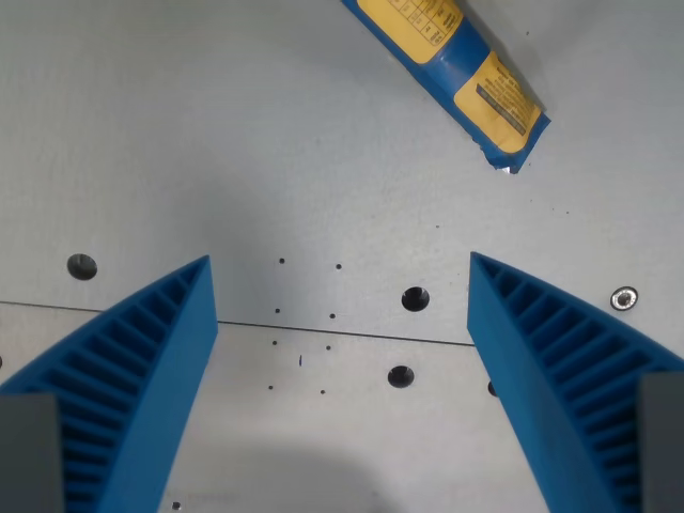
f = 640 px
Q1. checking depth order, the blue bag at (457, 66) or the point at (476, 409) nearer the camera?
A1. The blue bag at (457, 66)

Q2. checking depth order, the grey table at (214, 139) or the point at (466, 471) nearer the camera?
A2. The grey table at (214, 139)

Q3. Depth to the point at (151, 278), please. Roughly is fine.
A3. About 0.41 m

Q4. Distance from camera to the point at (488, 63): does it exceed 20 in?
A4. No

